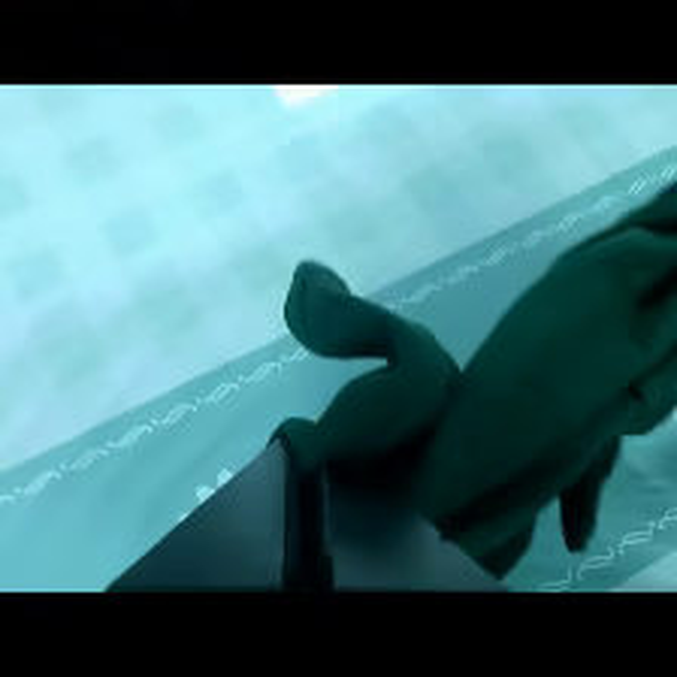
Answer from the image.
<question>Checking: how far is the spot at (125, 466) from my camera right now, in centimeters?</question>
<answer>50.8 cm.</answer>
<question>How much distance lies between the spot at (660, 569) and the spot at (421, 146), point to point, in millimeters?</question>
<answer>372 mm.</answer>
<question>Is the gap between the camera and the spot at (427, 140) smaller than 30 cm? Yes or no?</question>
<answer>No.</answer>
